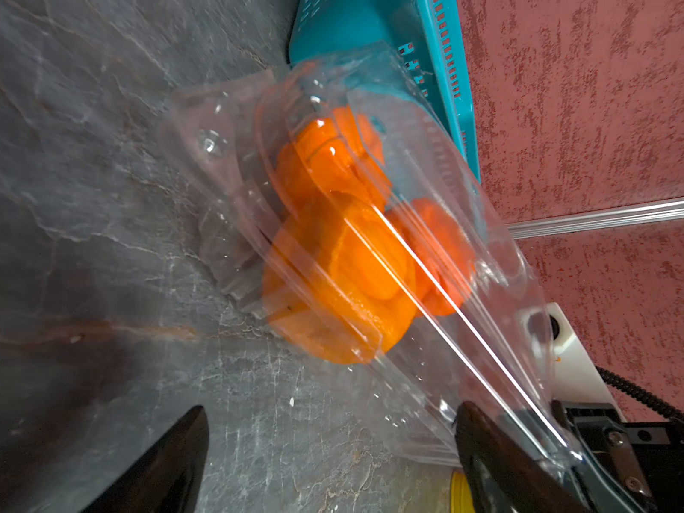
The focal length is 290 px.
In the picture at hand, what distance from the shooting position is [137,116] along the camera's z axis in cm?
11.6

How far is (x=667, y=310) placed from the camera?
641 mm

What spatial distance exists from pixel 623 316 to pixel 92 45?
3.096 ft

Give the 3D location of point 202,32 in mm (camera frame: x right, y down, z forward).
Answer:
(-74, -112, 150)

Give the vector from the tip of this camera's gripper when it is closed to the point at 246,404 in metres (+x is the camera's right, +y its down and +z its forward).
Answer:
(-0.048, 0.024, 0.056)

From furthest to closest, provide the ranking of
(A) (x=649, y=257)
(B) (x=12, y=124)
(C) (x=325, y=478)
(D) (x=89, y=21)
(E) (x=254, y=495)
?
(A) (x=649, y=257)
(C) (x=325, y=478)
(E) (x=254, y=495)
(D) (x=89, y=21)
(B) (x=12, y=124)

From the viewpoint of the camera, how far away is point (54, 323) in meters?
0.088

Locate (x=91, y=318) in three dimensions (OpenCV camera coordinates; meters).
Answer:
(-0.087, 0.020, 0.097)

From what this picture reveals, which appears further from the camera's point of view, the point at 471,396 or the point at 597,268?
the point at 597,268

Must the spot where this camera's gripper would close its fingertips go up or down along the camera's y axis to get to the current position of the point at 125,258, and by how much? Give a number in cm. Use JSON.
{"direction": "up", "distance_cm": 4.9}

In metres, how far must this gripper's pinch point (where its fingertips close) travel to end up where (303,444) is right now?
0.115

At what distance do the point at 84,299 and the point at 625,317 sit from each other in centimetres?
93.0

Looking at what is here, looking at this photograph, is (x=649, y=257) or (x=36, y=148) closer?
(x=36, y=148)

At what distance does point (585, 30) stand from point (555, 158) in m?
0.255

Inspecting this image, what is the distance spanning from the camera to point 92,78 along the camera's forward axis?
104 millimetres

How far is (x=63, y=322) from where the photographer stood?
9.1cm

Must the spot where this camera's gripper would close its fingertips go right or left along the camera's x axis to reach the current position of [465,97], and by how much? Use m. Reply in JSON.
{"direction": "right", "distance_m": 0.195}

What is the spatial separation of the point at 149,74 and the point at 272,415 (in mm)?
173

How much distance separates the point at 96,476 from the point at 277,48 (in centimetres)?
24.1

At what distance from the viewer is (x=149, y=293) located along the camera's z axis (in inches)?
4.49

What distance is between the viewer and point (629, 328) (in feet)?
2.148

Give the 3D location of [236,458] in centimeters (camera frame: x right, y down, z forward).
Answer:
(-5.3, 9.4, 14.2)

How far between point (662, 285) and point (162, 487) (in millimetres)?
966

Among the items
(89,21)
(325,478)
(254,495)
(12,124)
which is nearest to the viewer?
(12,124)

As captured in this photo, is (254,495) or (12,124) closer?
(12,124)

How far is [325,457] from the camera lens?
20.7 cm

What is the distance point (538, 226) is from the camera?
831 millimetres
